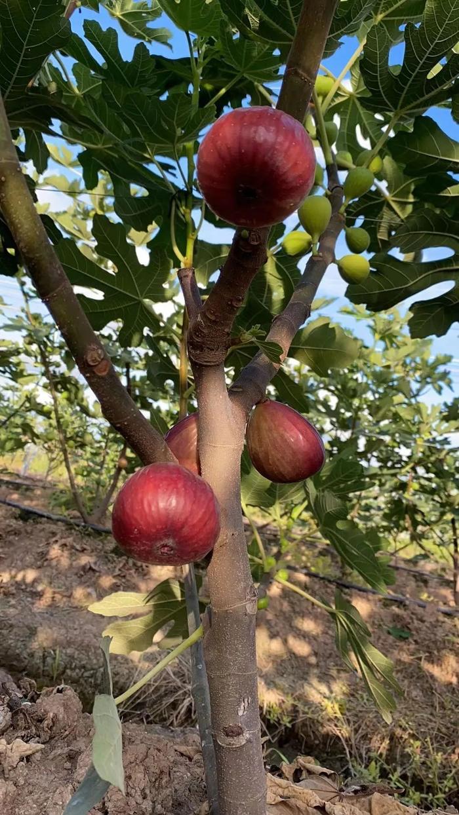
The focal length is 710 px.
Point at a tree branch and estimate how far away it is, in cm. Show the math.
Location: (294, 310)
Opposite edges: (244, 413), (335, 166)
Size in pixels = √((335 − 244)² + (413 − 166)²) = 263 px
Physical size ≈ 16.3 cm
Depth = focal length × physical size / size in pixels = 710 × 16.3 / 263 = 44.0 cm
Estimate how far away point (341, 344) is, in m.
0.558
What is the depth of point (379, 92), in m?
0.554
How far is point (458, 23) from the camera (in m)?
0.478
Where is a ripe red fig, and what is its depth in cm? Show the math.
Location: (255, 166)
Opposite edges: (227, 220), (284, 113)
Size in pixels = √((284 − 227)² + (220 − 113)²) = 121 px
Physical size ≈ 5.0 cm
Depth = focal length × physical size / size in pixels = 710 × 5.0 / 121 = 29.3 cm
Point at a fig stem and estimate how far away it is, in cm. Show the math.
Location: (160, 665)
Opposite edges: (116, 704), (202, 629)
Size in pixels = √((202 − 116)² + (704 − 629)²) = 114 px
Physical size ≈ 6.0 cm
Depth = focal length × physical size / size in pixels = 710 × 6.0 / 114 = 37.4 cm
